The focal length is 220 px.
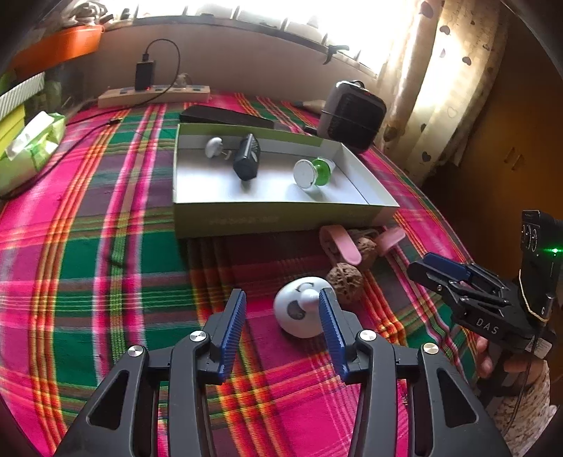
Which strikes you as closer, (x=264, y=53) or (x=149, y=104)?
(x=149, y=104)

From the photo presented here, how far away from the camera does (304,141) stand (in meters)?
0.286

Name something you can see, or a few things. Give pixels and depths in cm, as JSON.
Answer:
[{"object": "small white rounded plastic gadget", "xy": [302, 311], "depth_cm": 12.8}]

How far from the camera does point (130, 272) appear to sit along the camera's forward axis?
0.407 ft

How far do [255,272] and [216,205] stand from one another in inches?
2.22

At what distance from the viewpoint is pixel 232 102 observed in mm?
414

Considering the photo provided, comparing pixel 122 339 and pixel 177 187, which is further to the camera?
pixel 177 187

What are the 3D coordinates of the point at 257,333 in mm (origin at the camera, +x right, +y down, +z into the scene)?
(-15, 61, 130)

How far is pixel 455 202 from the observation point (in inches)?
31.11

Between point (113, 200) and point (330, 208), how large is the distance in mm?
200

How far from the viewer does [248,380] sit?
0.354ft

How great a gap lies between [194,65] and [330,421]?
695 mm

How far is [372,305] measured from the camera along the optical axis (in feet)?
0.566

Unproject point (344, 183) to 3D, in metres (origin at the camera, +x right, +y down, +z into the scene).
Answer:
(0.090, -0.079, 0.293)

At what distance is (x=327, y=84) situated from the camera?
55.8cm

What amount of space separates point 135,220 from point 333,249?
173mm

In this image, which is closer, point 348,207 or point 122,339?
point 122,339

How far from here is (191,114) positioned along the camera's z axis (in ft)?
0.941
